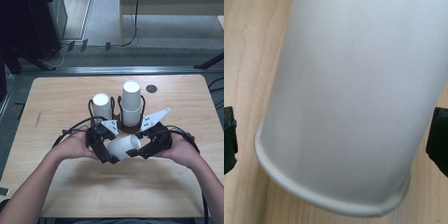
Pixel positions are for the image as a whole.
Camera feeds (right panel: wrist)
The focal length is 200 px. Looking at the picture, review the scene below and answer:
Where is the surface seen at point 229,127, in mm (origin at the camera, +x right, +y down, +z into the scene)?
(-41, 6, 73)

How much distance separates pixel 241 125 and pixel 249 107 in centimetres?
1.5

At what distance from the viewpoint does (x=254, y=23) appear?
16.8 cm

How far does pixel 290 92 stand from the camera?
58mm

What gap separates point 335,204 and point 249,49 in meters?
0.147

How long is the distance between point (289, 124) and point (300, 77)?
14mm

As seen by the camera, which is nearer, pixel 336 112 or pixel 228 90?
pixel 336 112

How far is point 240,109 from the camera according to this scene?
0.484 feet

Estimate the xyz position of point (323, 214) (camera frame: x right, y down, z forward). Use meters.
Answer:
(-0.009, 0.074, 0.147)

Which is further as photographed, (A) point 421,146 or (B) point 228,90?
(A) point 421,146

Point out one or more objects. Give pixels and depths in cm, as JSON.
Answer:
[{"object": "cup", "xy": [365, 93], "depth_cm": 5.3}]

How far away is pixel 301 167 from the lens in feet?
0.192

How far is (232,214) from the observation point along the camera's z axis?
0.424ft

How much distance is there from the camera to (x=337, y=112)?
54mm

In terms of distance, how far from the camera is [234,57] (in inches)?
6.15

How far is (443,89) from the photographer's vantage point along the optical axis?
0.680 feet

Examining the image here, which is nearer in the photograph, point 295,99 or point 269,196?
point 295,99

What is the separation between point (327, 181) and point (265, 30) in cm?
15.5
